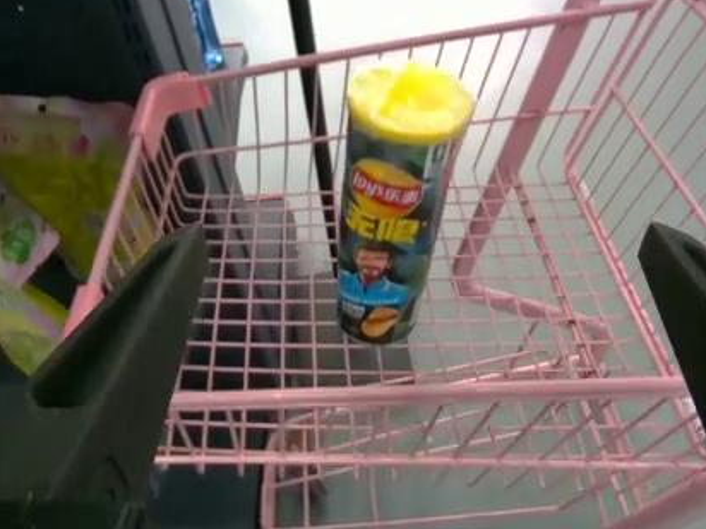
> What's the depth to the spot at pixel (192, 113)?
approximately 49.5 cm
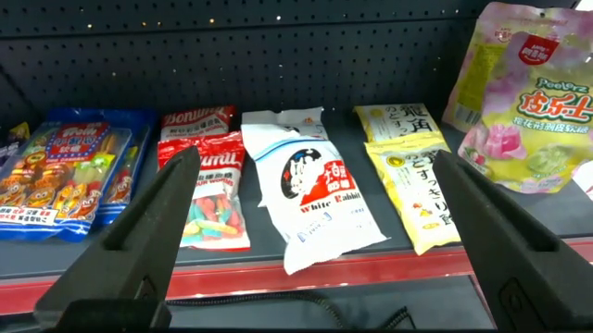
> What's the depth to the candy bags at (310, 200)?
approximately 36.9 cm
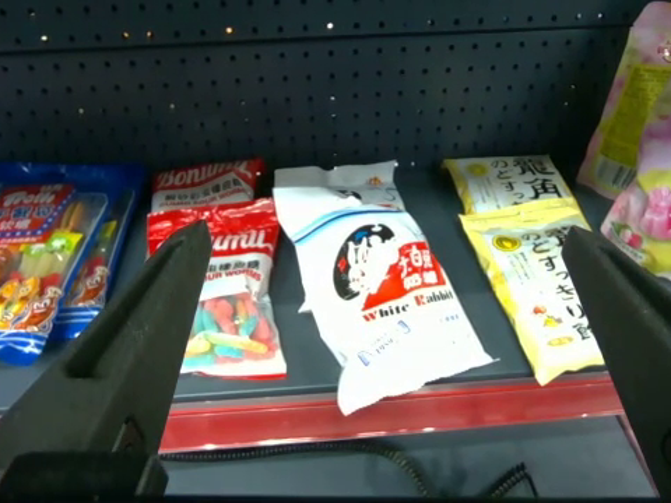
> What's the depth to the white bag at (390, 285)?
approximately 37.0 cm
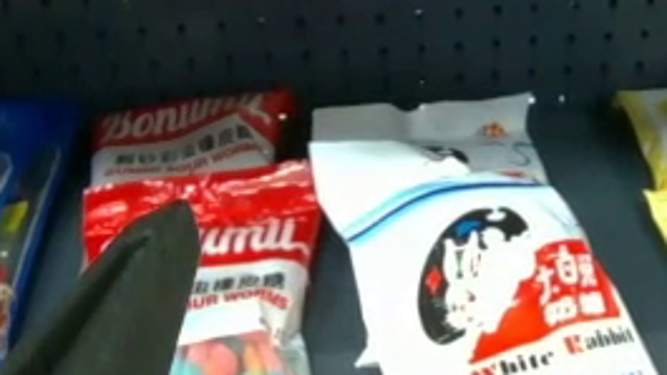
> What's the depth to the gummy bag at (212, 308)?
approximately 40.0 cm
